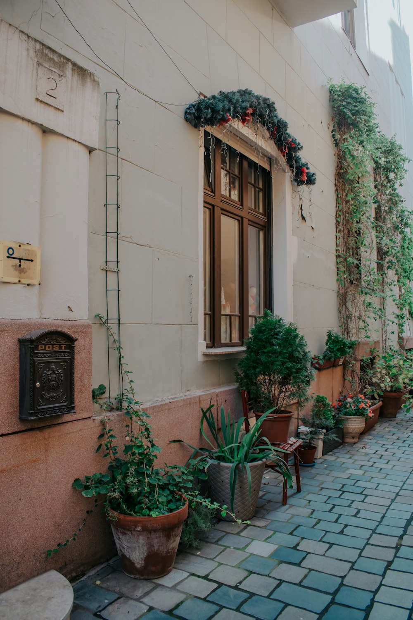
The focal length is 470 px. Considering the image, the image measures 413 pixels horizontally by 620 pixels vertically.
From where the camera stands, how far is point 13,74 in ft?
8.85

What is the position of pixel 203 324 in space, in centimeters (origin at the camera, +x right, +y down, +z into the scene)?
(-3, 14, 482)

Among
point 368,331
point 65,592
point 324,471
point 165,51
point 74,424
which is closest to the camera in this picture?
point 65,592

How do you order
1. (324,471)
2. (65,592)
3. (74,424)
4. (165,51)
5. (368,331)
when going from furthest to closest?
1. (368,331)
2. (324,471)
3. (165,51)
4. (74,424)
5. (65,592)

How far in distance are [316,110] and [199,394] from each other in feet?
18.1

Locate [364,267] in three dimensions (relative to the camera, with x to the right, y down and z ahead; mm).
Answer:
(2968, -803, 8898)

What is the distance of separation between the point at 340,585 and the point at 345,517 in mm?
1153

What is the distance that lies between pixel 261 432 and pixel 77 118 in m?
3.22

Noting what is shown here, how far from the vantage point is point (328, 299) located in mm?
7852

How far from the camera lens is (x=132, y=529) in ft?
9.56

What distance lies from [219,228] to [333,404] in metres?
3.53

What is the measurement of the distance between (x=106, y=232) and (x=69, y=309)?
71 cm

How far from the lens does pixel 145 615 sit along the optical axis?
258 cm

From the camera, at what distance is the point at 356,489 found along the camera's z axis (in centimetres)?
472

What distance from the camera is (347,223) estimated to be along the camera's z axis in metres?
8.66

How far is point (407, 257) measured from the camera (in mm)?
9820

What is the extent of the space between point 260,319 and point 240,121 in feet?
6.87

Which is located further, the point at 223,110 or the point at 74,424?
the point at 223,110

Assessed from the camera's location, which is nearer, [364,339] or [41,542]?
[41,542]

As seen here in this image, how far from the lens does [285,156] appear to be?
20.1 feet

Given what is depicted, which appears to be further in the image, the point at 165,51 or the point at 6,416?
the point at 165,51

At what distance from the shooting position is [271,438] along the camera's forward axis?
461 cm

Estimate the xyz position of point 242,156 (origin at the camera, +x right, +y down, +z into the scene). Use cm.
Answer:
(43, -185, 572)
